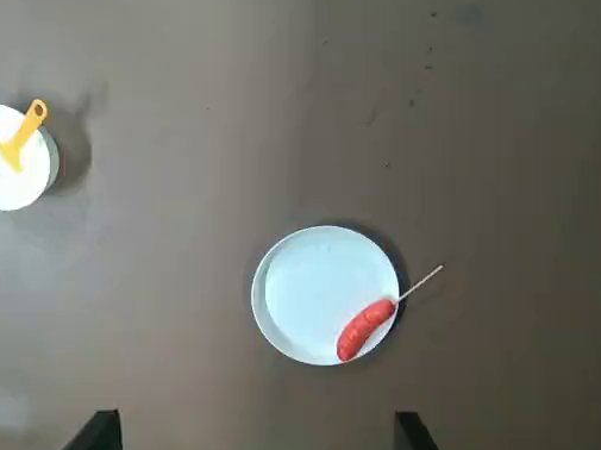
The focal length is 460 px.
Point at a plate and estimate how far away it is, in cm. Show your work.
Location: (323, 273)
Edges: (274, 345), (364, 235)
Size in the image = √((364 − 274)² + (345 − 235)²) = 142 px
True size ≈ 18.1 cm
Depth = focal length × true size / size in the image = 460 × 18.1 / 142 = 58.6 cm
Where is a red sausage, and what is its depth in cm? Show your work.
Location: (375, 314)
Edges: (338, 354), (388, 298)
Size in the image = √((388 − 338)² + (354 − 298)²) = 75 px
True size ≈ 9.4 cm
Depth = focal length × true size / size in the image = 460 × 9.4 / 75 = 57.7 cm
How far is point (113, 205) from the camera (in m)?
0.57
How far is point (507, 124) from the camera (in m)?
0.53
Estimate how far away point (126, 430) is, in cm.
65.0
